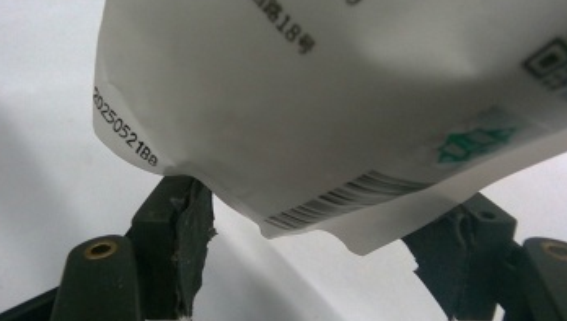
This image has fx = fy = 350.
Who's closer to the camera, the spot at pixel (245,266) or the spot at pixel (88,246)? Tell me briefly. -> The spot at pixel (88,246) is nearer.
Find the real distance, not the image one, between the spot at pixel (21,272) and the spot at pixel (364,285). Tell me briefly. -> Roughly 12.9 cm in a straight line.
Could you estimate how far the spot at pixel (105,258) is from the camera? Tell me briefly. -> Looks like 6.4 cm.
